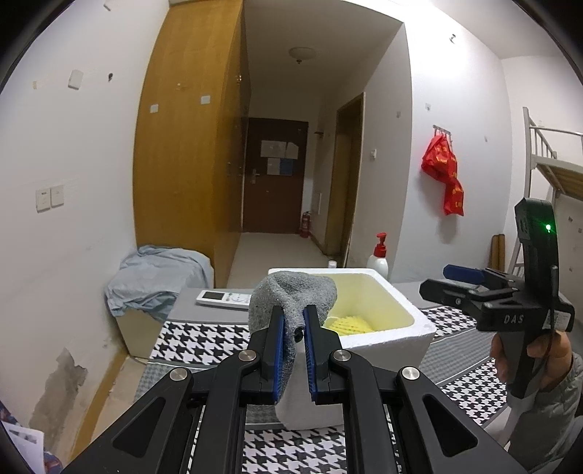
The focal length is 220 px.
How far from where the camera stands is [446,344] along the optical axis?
387 mm

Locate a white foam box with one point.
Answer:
(386, 328)

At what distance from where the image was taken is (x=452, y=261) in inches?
64.45

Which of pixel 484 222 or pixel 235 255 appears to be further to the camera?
pixel 235 255

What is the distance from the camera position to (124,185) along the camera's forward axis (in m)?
1.056

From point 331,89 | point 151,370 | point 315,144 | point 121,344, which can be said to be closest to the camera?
point 151,370

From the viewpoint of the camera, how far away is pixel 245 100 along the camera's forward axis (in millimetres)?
2470

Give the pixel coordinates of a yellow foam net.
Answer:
[350, 323]

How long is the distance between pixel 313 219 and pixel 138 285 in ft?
10.203

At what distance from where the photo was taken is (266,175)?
3.701 m

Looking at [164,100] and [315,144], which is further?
[315,144]

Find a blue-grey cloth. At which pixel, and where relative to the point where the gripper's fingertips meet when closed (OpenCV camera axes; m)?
[157,277], offset (-0.734, 0.094, 0.918)

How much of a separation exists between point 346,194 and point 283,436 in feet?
9.509

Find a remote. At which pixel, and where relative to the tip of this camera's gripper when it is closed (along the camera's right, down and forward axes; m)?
[224,298], offset (-0.163, 0.072, 0.380)

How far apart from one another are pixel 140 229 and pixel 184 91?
0.972 m

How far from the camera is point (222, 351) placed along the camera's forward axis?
0.365 m

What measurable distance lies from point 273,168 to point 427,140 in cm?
283.9

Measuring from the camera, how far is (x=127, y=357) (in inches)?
39.96

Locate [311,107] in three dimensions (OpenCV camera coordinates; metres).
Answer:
(0.326, -2.600, 3.362)

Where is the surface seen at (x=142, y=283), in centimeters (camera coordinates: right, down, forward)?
(-79.6, 15.5, 98.3)

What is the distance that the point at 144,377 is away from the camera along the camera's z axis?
26.6 cm

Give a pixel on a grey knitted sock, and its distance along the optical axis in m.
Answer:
(292, 295), 0.129 m
